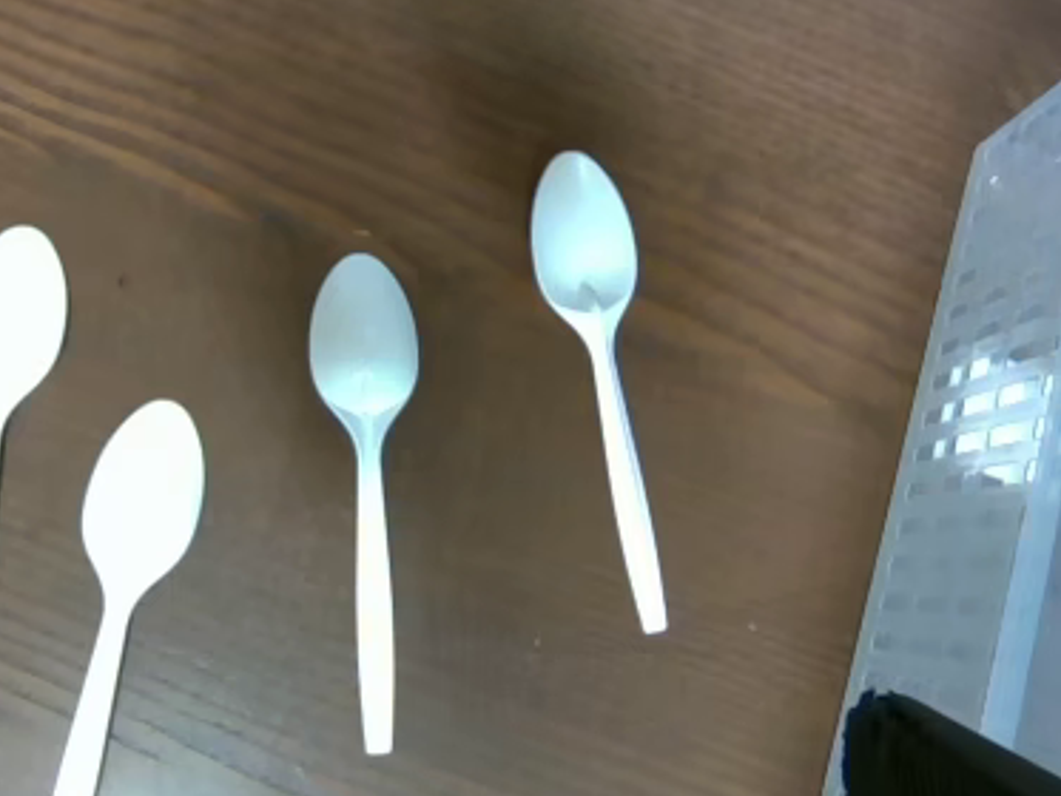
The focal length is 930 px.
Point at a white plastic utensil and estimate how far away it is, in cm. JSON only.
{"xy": [359, 339], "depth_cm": 31.7}
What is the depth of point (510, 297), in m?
0.331
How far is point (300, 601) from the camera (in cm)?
30.7
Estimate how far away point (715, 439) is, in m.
0.330
